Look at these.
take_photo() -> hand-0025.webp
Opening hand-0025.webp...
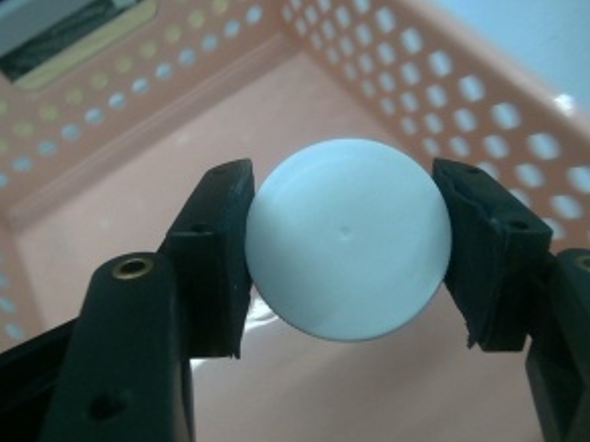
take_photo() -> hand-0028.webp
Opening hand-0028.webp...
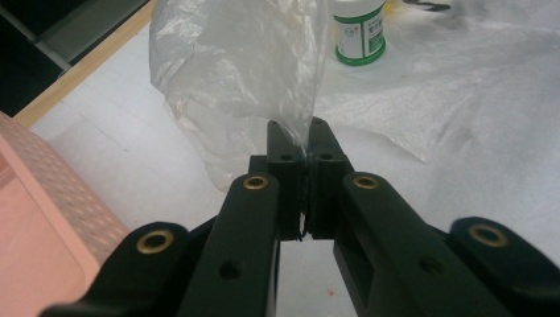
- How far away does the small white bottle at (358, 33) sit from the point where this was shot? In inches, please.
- 7.9 in
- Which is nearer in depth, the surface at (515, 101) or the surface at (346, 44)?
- The surface at (515, 101)
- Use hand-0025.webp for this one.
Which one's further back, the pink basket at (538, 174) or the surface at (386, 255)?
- The pink basket at (538, 174)
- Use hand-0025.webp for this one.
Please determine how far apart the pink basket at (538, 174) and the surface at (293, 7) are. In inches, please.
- 6.1 in
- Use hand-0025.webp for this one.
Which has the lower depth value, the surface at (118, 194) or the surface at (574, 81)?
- The surface at (574, 81)
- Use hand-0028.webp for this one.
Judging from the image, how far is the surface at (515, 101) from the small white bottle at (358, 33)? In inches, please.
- 4.2 in
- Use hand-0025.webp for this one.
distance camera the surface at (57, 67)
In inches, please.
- 8.6 in
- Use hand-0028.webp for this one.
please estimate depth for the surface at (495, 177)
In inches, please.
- 6.0 in
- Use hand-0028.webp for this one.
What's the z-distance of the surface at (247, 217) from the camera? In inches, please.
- 2.6 in
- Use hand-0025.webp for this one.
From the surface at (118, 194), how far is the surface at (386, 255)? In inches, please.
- 7.9 in
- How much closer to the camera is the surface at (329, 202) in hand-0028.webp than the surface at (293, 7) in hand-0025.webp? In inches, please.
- 5.5 in
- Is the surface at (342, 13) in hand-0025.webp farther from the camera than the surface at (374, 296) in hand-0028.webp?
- Yes
